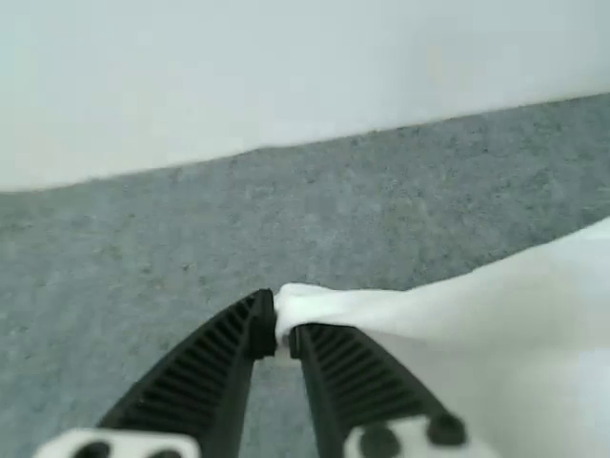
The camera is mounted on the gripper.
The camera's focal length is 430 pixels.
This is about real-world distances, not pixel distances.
**What distance separates the spot at column 12, row 17 from the spot at column 518, row 218?**
41.7 cm

**Could you tell me how far apart the spot at column 426, row 218 and the spot at column 207, row 144 really are?**
22.5 cm

**How far does the spot at column 328, row 130 lie from the point of view of this shot?**
41.3 cm

**Estimate the camera's range to the spot at column 207, row 144.**
42.7 cm

**How far is the spot at column 426, row 218 from where the picture was taken?**
33.8 cm

**Depth reading at the spot at column 12, row 17?**
33.2 cm

**What distance separates the spot at column 197, row 104 from the camera?**
39.4 cm

